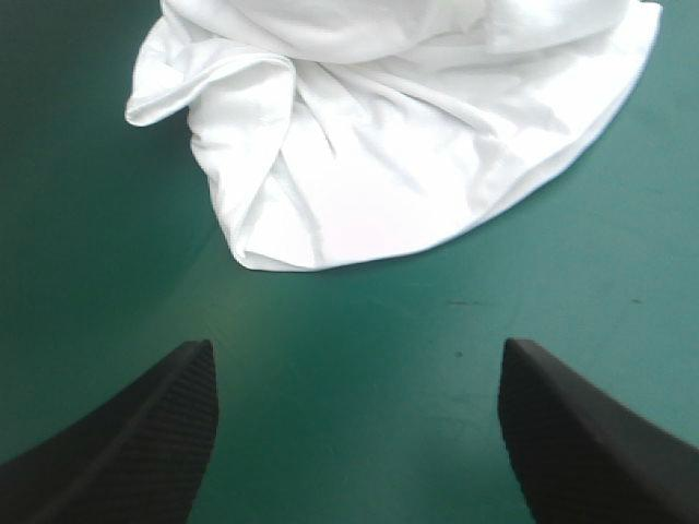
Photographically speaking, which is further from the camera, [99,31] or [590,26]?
[99,31]

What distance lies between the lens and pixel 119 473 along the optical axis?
7.6 cm

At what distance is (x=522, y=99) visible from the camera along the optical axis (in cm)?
28.5

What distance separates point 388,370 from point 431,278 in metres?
0.052

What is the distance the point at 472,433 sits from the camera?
25.2 cm

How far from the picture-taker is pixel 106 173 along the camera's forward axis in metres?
0.374

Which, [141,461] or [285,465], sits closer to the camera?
[141,461]

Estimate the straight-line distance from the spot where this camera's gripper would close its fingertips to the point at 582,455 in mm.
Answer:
52

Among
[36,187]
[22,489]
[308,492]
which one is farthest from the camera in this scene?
[36,187]

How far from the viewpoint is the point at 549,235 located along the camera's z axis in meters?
0.274

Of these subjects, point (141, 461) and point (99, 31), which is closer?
point (141, 461)

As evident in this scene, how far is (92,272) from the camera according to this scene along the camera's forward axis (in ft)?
1.137

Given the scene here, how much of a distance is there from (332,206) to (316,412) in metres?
0.110

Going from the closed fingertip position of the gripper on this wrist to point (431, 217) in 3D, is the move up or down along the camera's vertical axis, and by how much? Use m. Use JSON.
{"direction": "up", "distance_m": 0.042}

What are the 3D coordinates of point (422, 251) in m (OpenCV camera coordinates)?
(0.040, 0.008, 0.289)

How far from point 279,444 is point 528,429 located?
0.640 feet

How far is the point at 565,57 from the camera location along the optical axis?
28.6 centimetres

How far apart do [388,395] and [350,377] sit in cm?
2.2

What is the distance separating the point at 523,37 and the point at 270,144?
149 millimetres

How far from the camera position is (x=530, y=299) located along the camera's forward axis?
266 mm

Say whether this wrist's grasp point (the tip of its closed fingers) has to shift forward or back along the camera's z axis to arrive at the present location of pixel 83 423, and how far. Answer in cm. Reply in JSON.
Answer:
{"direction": "back", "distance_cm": 3.7}

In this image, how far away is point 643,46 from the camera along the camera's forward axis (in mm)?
286

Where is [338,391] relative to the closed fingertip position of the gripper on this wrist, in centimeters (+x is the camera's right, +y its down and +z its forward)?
(-0.7, 4.7, 15.3)

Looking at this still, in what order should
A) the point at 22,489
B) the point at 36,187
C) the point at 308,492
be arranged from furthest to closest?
the point at 36,187, the point at 308,492, the point at 22,489

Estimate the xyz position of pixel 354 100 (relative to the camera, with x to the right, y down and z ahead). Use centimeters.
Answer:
(0.3, -8.1, 32.0)

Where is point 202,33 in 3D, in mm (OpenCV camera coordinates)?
(-89, -124, 331)

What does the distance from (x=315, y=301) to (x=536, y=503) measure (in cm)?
20.2
